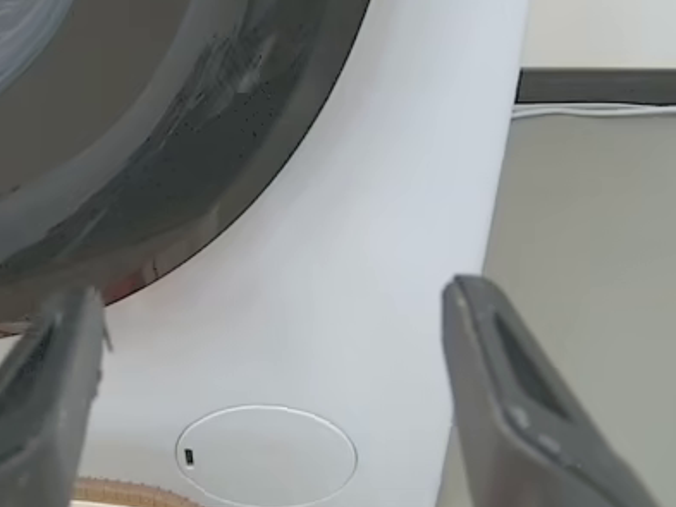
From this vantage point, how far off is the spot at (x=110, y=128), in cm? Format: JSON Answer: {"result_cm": 31.8}
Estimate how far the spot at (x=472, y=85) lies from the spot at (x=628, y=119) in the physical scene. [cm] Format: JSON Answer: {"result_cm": 56.1}
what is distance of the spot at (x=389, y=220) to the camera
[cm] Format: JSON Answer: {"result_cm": 38.8}
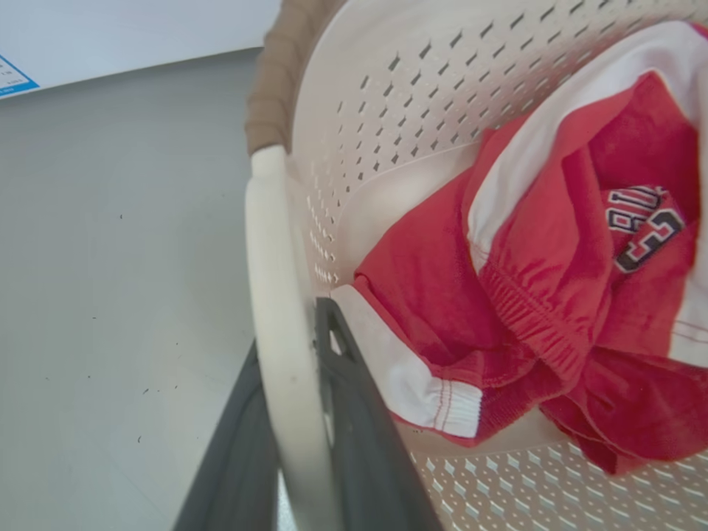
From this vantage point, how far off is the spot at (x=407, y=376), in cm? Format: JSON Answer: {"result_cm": 16.1}
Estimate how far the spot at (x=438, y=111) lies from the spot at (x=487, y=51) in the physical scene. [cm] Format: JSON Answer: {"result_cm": 3.3}
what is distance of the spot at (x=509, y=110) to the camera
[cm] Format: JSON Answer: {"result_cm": 19.5}
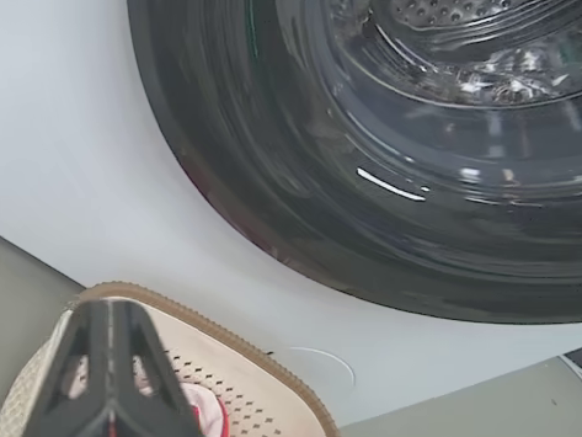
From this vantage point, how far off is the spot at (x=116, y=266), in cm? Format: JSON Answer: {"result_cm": 56.9}
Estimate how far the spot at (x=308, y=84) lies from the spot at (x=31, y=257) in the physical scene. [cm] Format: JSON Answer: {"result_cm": 34.4}
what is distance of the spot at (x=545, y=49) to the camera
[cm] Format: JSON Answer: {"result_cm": 46.3}
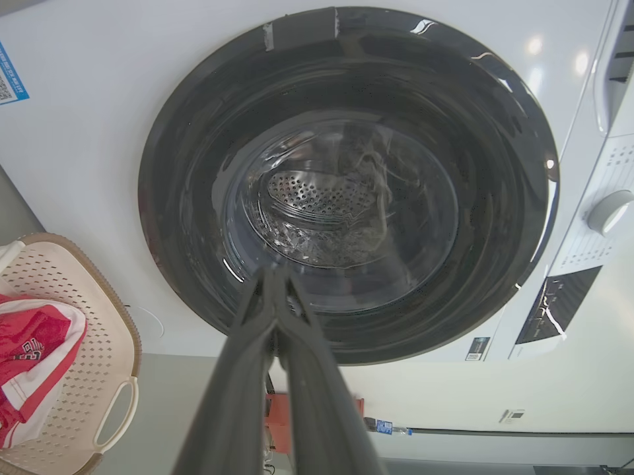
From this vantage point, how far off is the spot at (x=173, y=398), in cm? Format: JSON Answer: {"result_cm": 82.7}
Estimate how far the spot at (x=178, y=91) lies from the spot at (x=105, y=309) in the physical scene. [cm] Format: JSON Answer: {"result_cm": 36.4}
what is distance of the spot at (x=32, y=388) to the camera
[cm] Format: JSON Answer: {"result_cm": 37.6}
